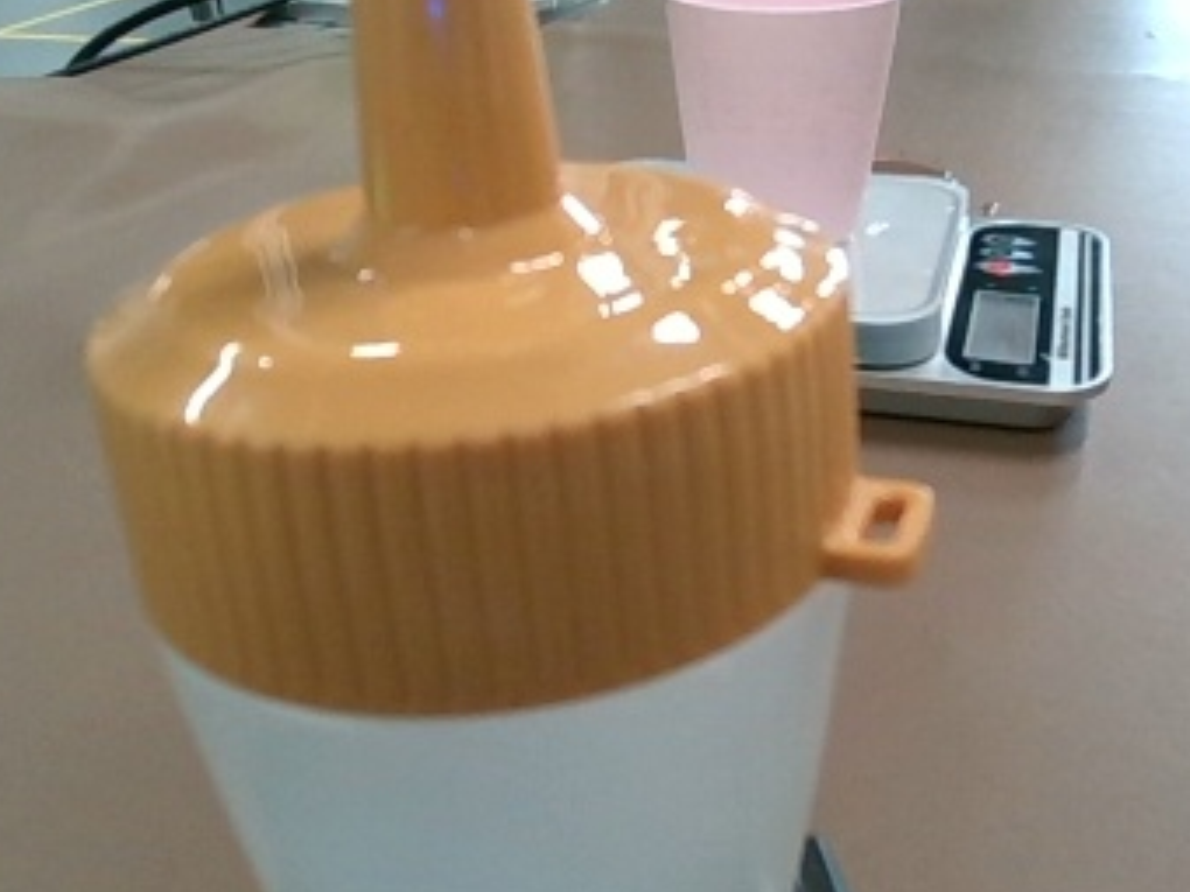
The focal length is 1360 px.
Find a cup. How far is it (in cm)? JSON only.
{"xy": [782, 43], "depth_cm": 40.8}
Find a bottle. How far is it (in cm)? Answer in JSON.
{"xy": [502, 512], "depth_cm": 8.9}
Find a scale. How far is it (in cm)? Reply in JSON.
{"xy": [981, 320], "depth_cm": 44.7}
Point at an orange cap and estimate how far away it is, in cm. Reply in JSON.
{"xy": [477, 428], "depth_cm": 8.7}
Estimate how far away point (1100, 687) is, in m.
0.314
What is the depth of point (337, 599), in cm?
9.1
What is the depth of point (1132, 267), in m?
0.542
